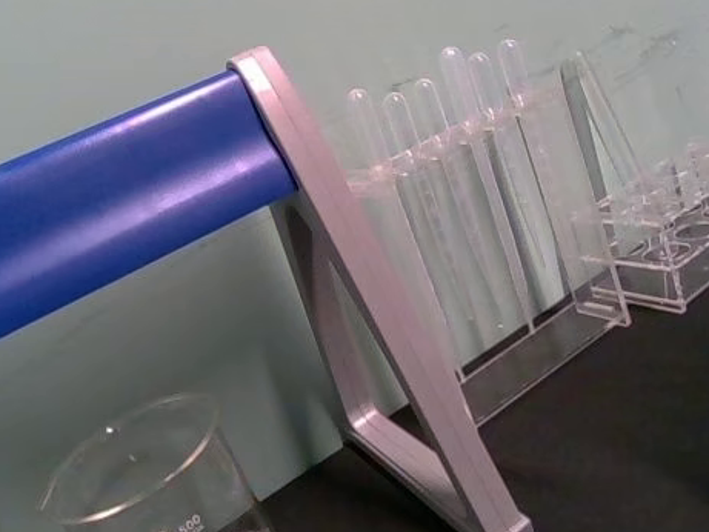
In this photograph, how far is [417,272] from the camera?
48.2cm

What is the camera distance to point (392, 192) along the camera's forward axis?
1.528ft

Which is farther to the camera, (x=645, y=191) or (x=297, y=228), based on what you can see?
(x=645, y=191)

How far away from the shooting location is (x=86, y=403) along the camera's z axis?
41.7 cm

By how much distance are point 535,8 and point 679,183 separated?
23.8 cm

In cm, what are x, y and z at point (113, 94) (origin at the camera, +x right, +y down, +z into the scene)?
(-16.6, -11.8, 39.8)

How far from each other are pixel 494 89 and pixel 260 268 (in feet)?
0.85

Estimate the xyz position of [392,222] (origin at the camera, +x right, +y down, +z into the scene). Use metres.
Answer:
(0.029, -0.034, 0.468)

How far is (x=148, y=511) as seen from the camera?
1.028 ft

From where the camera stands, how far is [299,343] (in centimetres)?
48.6

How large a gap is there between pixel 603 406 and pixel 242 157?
12.43 inches

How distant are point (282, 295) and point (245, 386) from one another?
0.07m

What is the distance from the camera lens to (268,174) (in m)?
0.29

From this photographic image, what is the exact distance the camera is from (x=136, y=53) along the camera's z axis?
0.40m

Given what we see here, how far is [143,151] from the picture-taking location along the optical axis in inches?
10.64

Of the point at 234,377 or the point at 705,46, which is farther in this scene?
the point at 705,46

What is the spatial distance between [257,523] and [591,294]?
35.2 cm

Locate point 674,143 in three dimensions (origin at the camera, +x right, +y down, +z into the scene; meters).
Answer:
(0.338, -0.131, 0.658)

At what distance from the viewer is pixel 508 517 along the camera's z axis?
36.6 cm

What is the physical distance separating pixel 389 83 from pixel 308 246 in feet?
0.58

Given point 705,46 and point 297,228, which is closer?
point 297,228
